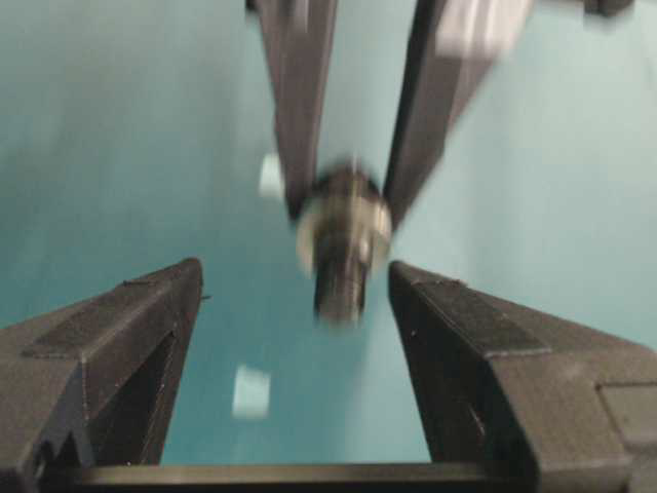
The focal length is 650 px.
distance from camera to pixel column 53, row 363 ... 8 centimetres
closer to viewer pixel column 625, row 73 vs pixel column 76, row 252 ... pixel column 76, row 252
camera range to pixel column 317, row 407 ... 21 centimetres
pixel column 500, row 118 z-depth ... 28 centimetres
